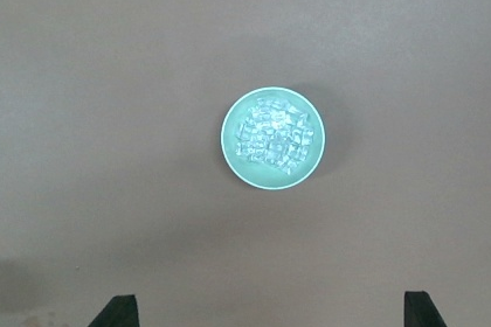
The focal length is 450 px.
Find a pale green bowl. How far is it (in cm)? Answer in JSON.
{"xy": [264, 176], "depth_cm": 61.2}
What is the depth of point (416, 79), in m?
0.630
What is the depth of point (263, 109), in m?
0.604
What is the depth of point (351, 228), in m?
0.657
